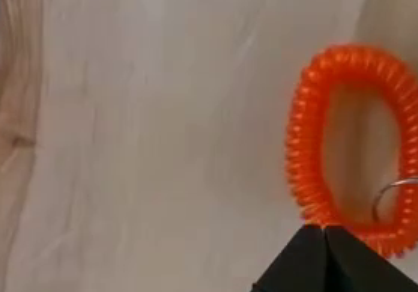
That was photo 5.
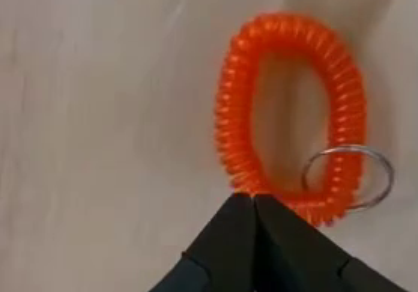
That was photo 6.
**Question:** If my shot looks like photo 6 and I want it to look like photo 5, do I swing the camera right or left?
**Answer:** Left.

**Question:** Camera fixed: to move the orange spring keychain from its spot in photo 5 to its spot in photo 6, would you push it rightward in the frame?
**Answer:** No.

